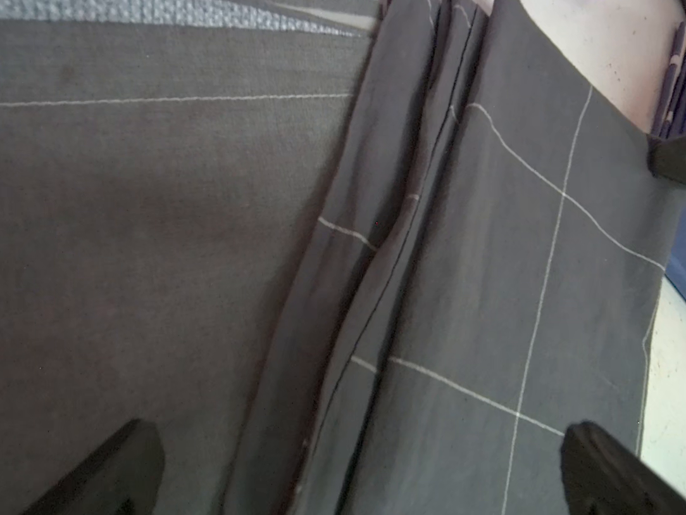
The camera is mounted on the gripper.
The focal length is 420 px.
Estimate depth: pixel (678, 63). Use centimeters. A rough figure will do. 29 centimeters
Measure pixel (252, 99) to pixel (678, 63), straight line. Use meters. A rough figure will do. 0.32 meters
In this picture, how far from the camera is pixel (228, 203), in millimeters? 138 millimeters
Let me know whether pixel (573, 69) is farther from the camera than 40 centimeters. no
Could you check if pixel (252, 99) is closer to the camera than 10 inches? yes
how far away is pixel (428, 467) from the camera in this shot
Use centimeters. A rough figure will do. 16 centimeters
